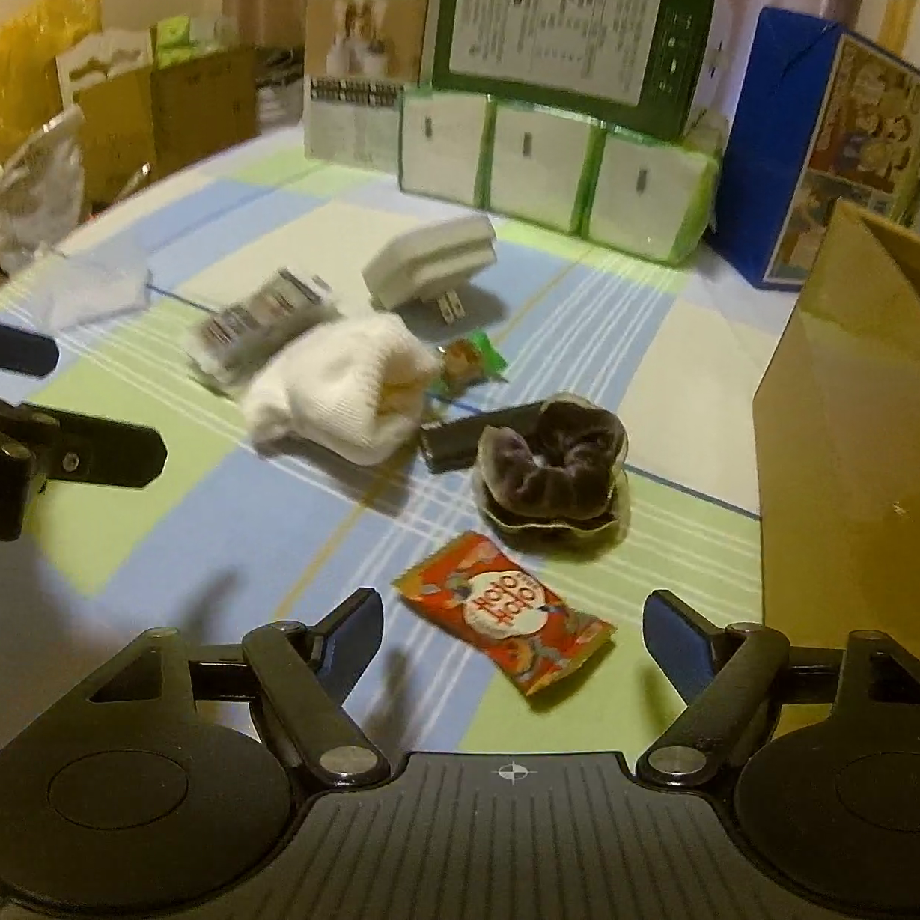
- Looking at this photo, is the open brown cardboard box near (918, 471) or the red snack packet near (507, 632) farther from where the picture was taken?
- The red snack packet, by depth.
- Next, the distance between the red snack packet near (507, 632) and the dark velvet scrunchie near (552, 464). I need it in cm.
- The distance is about 6.9cm.
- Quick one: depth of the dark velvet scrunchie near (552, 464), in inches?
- It's roughly 8.4in from the lens.
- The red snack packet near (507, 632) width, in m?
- I'd say 0.031m.
